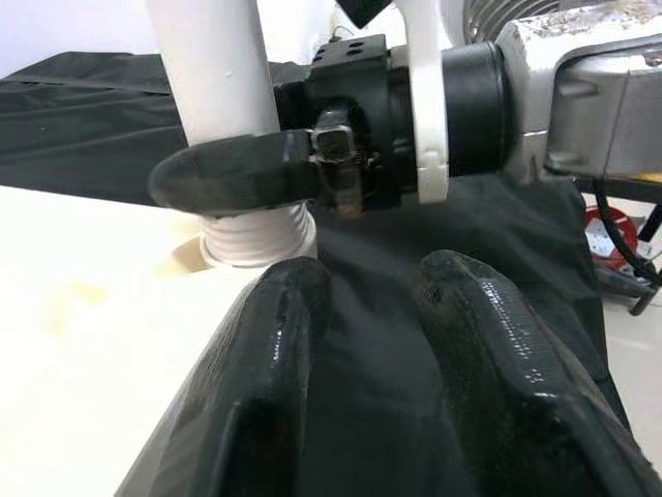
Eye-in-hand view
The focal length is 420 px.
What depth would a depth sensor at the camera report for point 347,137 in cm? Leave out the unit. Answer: 12.1
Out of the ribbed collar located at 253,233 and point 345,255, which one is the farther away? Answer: point 345,255
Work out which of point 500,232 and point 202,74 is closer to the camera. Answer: point 202,74
